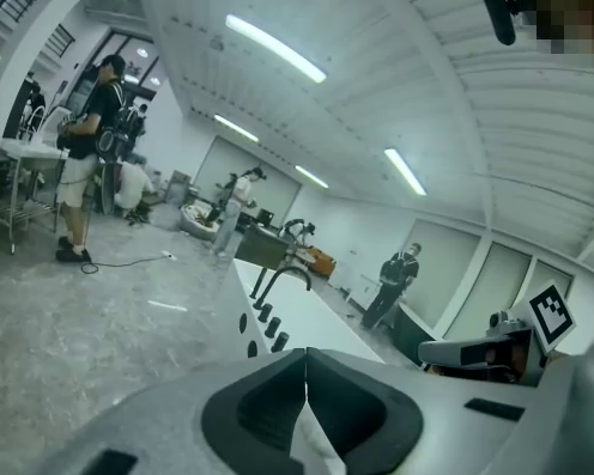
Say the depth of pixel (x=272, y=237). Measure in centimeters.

about 251.9 centimeters

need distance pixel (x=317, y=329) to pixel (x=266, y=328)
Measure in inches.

about 27.1 inches

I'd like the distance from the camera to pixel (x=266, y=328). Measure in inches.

about 28.7 inches

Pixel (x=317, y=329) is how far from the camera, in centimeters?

about 126.9 centimeters

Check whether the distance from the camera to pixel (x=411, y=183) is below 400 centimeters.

yes

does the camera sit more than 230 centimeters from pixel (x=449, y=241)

yes

